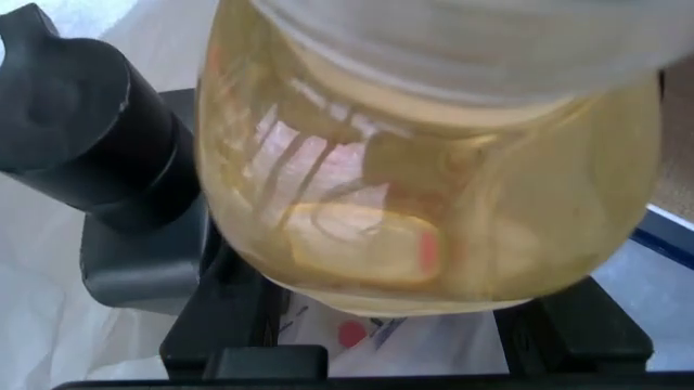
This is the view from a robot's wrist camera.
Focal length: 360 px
[INFO] the spot at pixel (20, 265) distance from viewpoint: 19 cm.
[INFO] est. distance the spot at pixel (46, 375) to the spot at pixel (54, 259): 6 cm.
[INFO] estimated 3D distance, the spot at pixel (632, 278) to the spot at pixel (75, 258): 25 cm.
[INFO] the spot at pixel (71, 219) minus the spot at pixel (46, 375) depth: 4 cm.
